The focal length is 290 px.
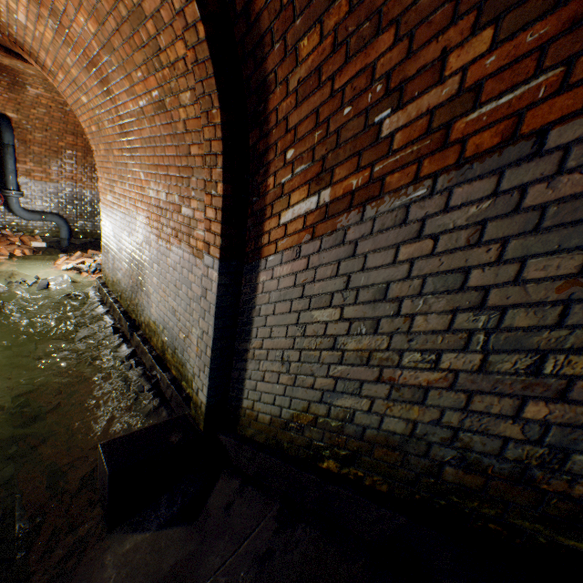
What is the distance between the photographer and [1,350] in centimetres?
458

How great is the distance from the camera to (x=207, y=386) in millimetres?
2457

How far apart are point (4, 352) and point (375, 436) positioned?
5778 mm

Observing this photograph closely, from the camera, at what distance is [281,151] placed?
1823 millimetres

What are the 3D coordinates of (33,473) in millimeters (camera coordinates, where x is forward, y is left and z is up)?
(2734, 2422, -1705)

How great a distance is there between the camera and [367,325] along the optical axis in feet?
4.99

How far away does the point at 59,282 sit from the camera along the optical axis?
6.15 metres

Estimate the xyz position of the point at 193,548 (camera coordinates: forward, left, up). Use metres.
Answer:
(1.85, 0.62, -1.63)

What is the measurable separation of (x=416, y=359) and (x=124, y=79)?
379 cm

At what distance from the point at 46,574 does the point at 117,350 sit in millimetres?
2813

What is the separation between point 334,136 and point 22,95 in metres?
9.88

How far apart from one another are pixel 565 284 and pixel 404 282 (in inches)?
21.4

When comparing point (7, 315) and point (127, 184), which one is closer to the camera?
point (127, 184)

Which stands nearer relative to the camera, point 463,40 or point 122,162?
point 463,40

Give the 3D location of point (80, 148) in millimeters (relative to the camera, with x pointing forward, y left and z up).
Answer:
(8906, 6443, 4384)

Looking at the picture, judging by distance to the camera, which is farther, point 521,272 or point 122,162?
point 122,162

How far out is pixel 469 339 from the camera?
118cm

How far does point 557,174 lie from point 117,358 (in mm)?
4932

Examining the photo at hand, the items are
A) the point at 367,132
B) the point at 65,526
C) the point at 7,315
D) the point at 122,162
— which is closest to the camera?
the point at 367,132

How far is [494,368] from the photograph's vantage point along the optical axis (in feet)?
3.68

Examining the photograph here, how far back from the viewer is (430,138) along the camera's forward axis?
121 cm

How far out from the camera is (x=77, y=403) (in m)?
3.58

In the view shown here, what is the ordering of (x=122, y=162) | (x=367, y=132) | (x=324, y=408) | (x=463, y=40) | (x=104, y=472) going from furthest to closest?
(x=122, y=162) > (x=104, y=472) > (x=324, y=408) > (x=367, y=132) > (x=463, y=40)
